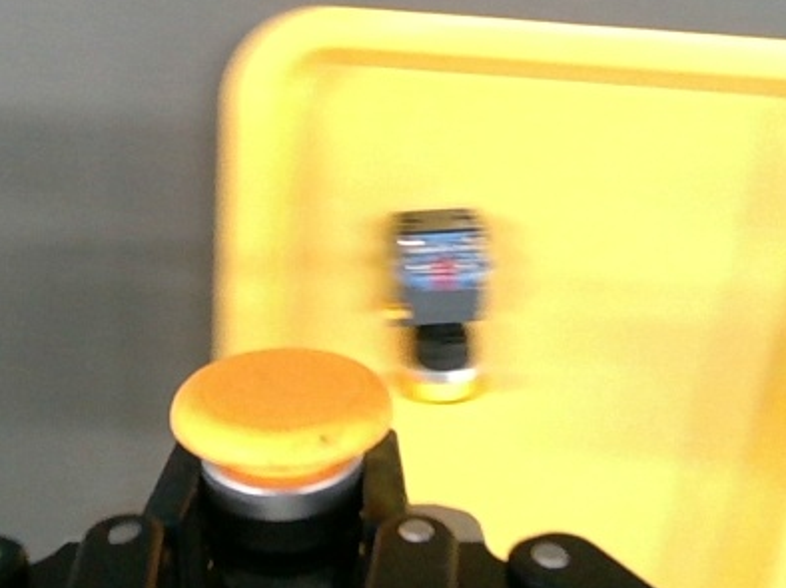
Query: To bring the yellow tray seen at (701, 204) over to the round orange-yellow-capped push button, does the robot need to move it down or up in the image?
Result: down
Query: When the yellow tray seen at (701, 204) is moved to the round orange-yellow-capped push button, does it go right or left in the photo?
Result: left
Query: If the yellow tray seen at (701, 204) stays put, does the round orange-yellow-capped push button need a nudge closer to the camera or farther from the camera to meet it?
Result: farther
Query: Is the round orange-yellow-capped push button wider than what fits between fingers that open to 5 cm?
Result: nope
